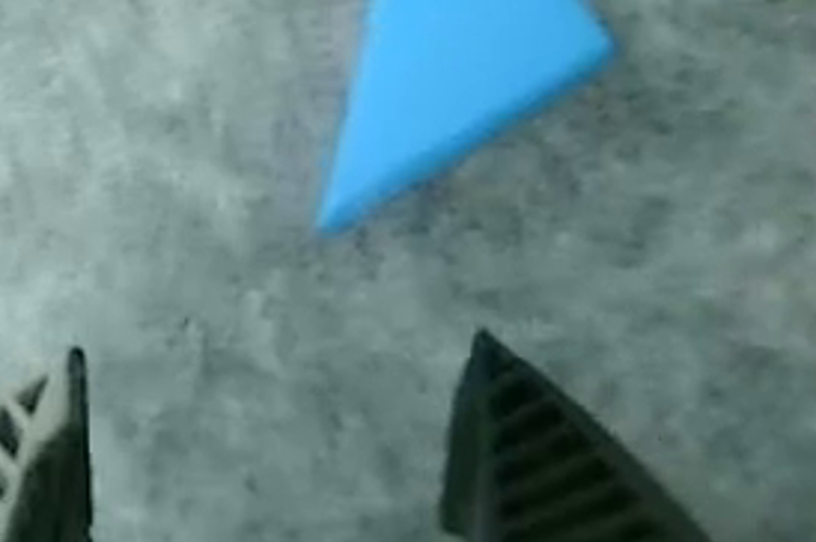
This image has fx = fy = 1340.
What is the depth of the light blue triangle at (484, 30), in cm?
13.7
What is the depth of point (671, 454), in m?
0.135
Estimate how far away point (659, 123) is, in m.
0.140
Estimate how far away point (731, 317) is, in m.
0.136
